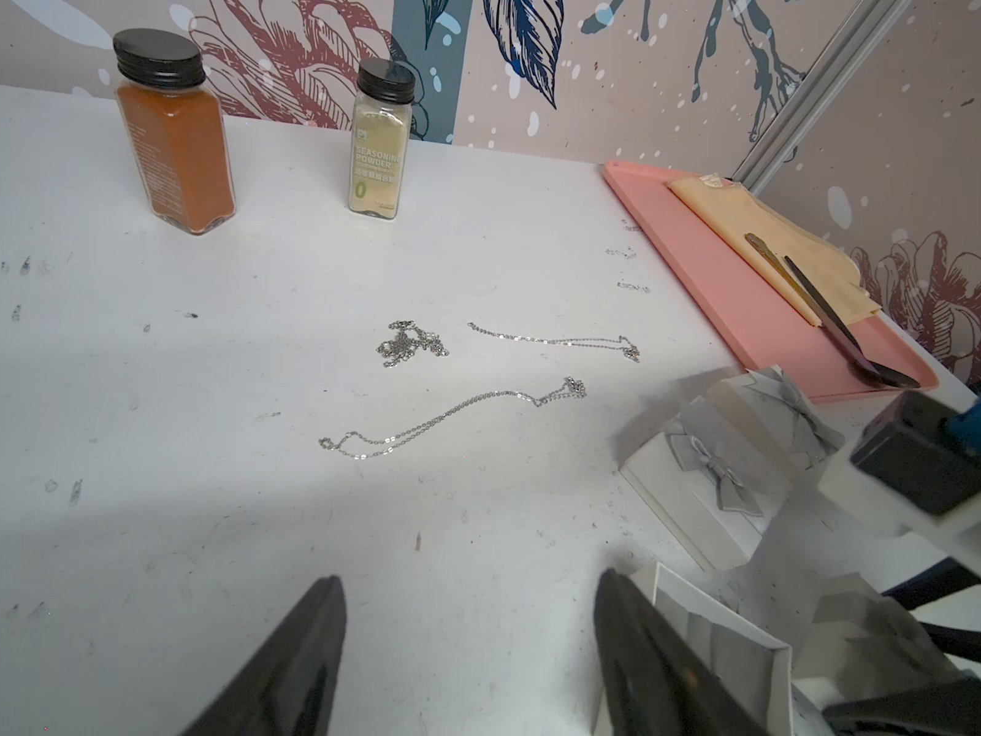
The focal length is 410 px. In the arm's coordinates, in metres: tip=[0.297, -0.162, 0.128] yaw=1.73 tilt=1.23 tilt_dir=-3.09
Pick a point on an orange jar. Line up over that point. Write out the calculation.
Orange jar: pixel (171, 111)
Going straight down, the gripper lands at: (393, 675)
Error right in the picture: about -0.173 m
Error up in the picture: about 0.239 m
Picture right, in the arm's axes = (cos(yaw), sin(yaw)) = (cos(1.73), sin(1.73)) = (-0.159, 0.987)
Picture up, in the arm's axes = (-sin(yaw), cos(yaw)) = (-0.987, -0.159)
Move = error right * picture right + error up * picture up = -0.173 * (-0.159, 0.987) + 0.239 * (-0.987, -0.159) = (-0.208, -0.209) m
New position = tip + move = (0.297, -0.162) + (-0.208, -0.209) = (0.089, -0.371) m
Length of the move = sqrt((-0.208)^2 + (-0.209)^2) = 0.295 m
Lined up to begin with (within 0.02 m)? 0.295 >= 0.02, so no
